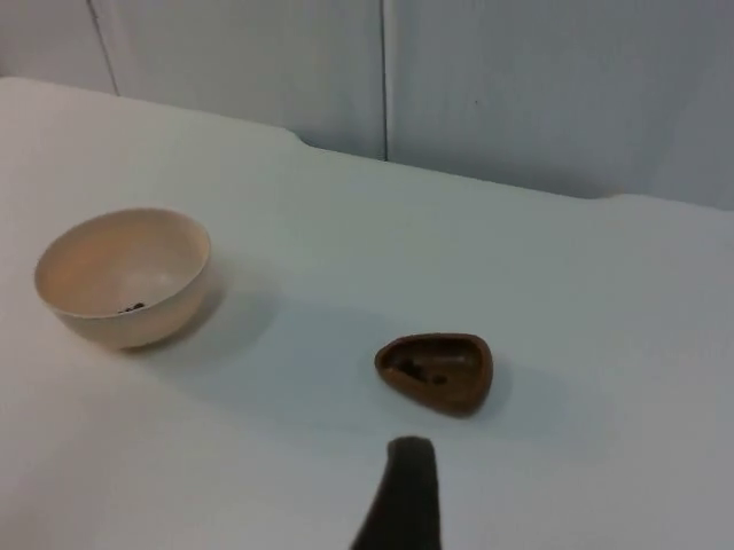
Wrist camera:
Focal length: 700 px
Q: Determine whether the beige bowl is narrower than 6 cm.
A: nope
